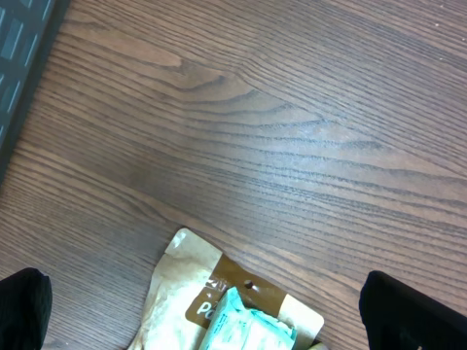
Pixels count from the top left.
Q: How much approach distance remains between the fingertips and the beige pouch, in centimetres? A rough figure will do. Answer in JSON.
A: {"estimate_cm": 13}
